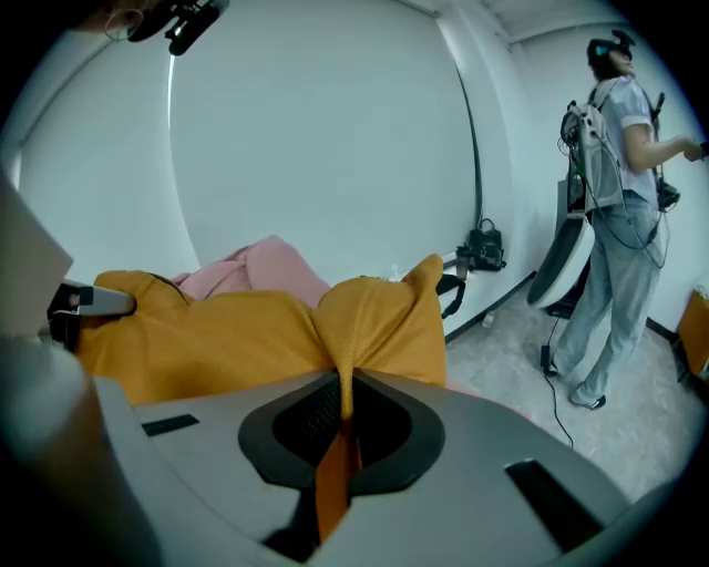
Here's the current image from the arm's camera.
The depth at pixel (343, 238) is 29.0 in.
The estimated depth of pixel (495, 257) from the camera is 35.5 in.
Pixel (482, 358) and pixel (216, 204) are 60.0 in apart.
The camera is separated from pixel (482, 358) by 32.0 in.
